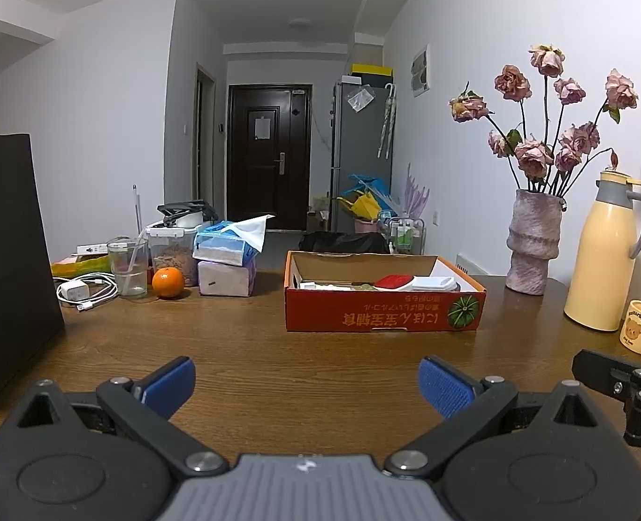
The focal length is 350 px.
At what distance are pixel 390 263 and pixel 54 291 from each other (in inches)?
25.59

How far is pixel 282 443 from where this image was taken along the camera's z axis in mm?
299

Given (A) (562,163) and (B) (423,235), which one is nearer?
(A) (562,163)

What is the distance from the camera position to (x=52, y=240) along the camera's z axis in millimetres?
2655

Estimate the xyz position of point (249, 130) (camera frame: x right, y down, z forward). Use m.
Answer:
(-0.977, -1.827, 4.632)

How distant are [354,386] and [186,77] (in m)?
3.427

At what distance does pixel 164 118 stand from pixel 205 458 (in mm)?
3014

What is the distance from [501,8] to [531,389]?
1543 millimetres

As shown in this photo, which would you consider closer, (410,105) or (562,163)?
(562,163)

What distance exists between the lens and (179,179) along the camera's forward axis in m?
3.047

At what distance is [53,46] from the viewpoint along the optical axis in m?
2.160

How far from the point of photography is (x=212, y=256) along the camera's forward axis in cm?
63.0

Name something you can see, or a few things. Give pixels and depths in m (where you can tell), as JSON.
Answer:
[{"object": "charger cable", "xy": [85, 291]}, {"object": "red cardboard box", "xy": [385, 319], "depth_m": 0.528}, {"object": "glass", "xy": [127, 267]}]

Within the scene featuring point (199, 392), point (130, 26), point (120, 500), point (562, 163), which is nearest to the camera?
point (120, 500)

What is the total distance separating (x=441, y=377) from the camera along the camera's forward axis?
116 millimetres

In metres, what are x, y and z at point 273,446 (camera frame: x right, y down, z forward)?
(-0.043, 0.174, 0.295)

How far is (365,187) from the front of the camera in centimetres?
288.0

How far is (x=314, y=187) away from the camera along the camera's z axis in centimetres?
490.0
